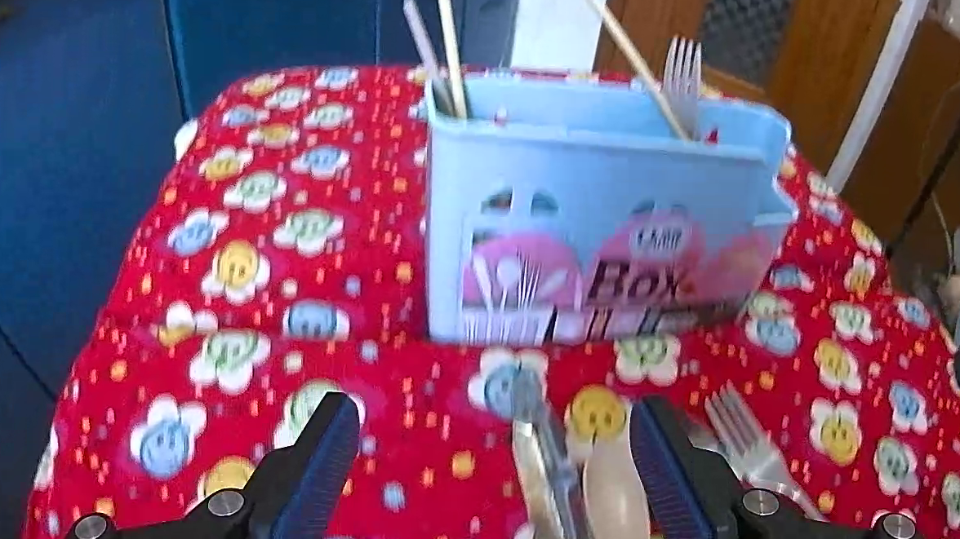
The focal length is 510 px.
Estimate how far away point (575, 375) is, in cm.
23.2
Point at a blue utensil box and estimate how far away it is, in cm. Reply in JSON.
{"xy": [575, 222], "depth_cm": 20.3}
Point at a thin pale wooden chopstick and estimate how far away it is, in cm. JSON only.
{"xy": [607, 19], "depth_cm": 22.4}
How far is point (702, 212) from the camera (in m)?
0.209
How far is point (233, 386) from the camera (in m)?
0.205
